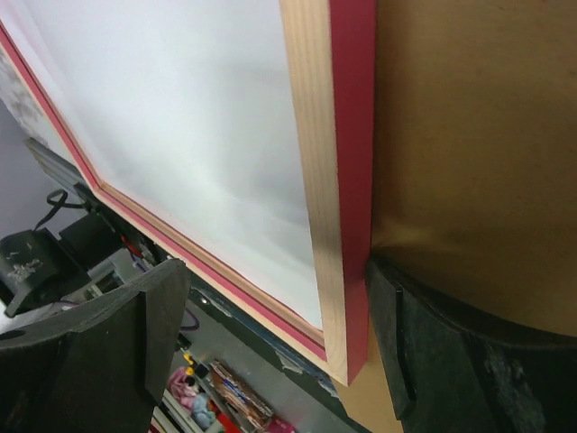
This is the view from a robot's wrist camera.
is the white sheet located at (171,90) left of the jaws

yes

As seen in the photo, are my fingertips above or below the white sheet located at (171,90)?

below

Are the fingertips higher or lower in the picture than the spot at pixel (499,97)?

lower

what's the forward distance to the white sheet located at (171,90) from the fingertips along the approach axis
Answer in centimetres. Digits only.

8.1

